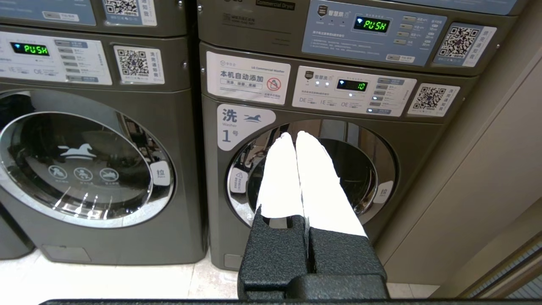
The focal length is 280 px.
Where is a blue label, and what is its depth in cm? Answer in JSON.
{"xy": [358, 32], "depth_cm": 56.1}
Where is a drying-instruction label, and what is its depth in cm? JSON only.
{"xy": [243, 79], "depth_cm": 63.7}
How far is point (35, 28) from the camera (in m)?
0.559
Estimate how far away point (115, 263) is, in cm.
115.8
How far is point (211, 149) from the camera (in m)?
0.793
